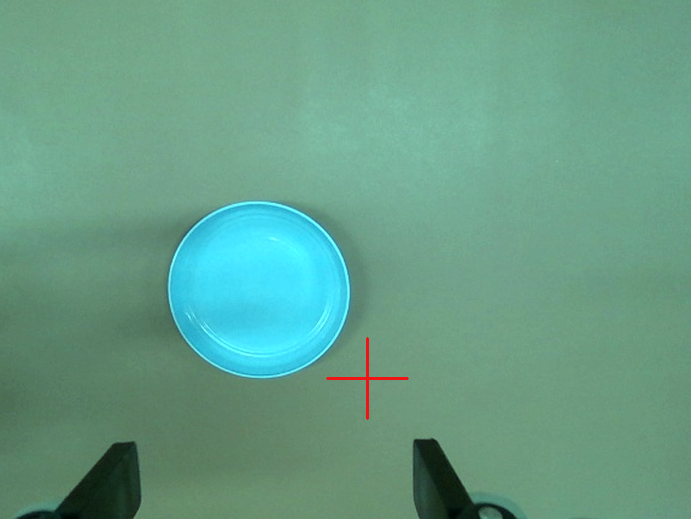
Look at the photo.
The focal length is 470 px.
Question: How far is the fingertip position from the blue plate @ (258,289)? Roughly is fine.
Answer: 37 centimetres

